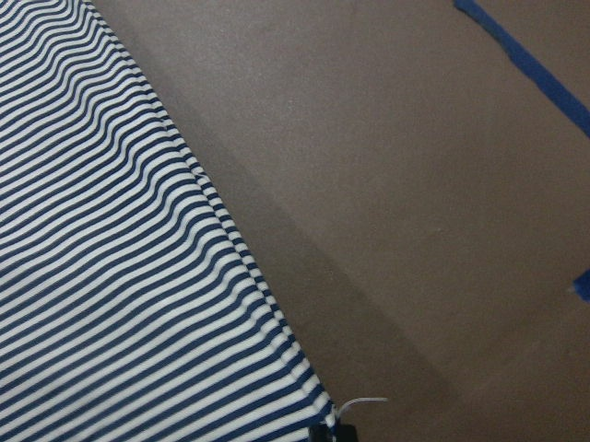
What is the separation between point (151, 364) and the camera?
0.578 feet

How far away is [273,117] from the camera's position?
220mm

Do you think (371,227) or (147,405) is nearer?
(147,405)

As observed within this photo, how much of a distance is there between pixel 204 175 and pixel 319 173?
0.056m

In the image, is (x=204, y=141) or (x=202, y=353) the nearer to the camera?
(x=202, y=353)

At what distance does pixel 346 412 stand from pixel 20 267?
16.3cm

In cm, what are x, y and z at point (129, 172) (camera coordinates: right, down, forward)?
(-8.0, -2.3, 20.4)

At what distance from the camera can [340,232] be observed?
201 millimetres

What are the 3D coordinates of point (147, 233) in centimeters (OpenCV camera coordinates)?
(-6.8, 0.6, 19.5)

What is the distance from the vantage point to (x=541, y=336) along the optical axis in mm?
182

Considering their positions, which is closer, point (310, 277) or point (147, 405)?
point (147, 405)

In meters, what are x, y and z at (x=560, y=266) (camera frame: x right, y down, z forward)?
(0.117, 0.021, 0.189)

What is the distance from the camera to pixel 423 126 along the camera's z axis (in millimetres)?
211

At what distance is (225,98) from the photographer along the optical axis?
0.737 feet

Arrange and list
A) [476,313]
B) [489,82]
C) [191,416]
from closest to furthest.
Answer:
[191,416], [476,313], [489,82]

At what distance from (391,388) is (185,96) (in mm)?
176

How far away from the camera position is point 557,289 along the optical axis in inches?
7.33

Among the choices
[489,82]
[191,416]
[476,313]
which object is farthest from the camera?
[489,82]

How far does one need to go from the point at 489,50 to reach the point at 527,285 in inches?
4.76

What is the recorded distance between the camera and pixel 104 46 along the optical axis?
22.5 centimetres

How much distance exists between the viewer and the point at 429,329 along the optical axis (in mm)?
187

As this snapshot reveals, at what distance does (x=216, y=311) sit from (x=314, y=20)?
0.163 metres

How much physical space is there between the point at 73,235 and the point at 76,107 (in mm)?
69
